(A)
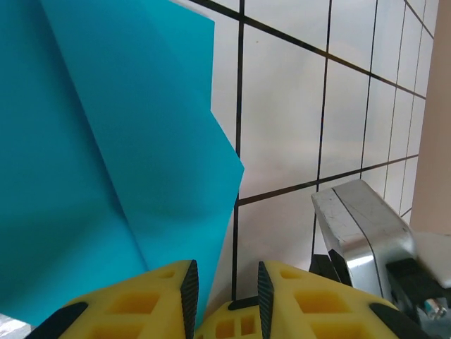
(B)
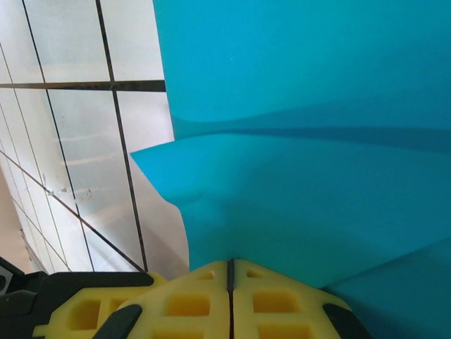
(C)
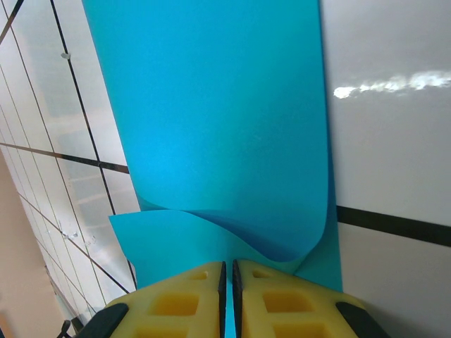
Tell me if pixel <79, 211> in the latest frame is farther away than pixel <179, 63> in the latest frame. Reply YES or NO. YES.
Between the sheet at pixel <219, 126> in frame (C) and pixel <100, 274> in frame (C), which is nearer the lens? Looks like the sheet at pixel <219, 126> in frame (C).
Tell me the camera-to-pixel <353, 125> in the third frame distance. About 5.3 centimeters.
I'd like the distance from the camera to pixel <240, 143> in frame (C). Maybe 7.6 centimeters.
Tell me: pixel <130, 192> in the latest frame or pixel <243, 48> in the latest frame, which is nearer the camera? Pixel <243, 48> in the latest frame is closer.
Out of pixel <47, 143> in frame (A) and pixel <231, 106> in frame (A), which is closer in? Pixel <47, 143> in frame (A), by the look of it.
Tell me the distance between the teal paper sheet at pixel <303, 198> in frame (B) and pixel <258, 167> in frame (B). It's about 1.4 centimeters.
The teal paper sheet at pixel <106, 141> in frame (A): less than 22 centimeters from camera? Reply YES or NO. YES.
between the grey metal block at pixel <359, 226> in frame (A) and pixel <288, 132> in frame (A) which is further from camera Looks like pixel <288, 132> in frame (A).
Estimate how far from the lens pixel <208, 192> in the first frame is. Approximately 14.0 centimeters.
